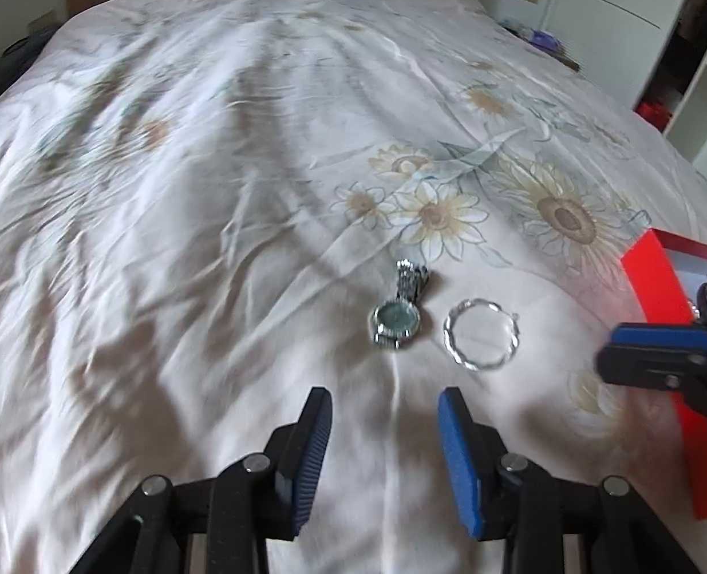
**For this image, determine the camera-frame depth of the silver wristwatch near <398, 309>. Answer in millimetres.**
about 177 mm

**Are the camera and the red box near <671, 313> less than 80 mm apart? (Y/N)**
N

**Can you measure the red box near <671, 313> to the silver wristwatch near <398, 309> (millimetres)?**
about 180 mm

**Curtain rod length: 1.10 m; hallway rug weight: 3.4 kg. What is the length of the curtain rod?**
The curtain rod is 1.10 m long.

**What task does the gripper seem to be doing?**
It seems to be moving jewelry between the bed and a red box.

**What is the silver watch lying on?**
The silver watch is lying on a bed cover with a floral pattern.

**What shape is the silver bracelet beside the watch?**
The bracelet is shaped like a round ring.

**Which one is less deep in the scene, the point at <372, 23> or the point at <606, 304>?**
the point at <606, 304>

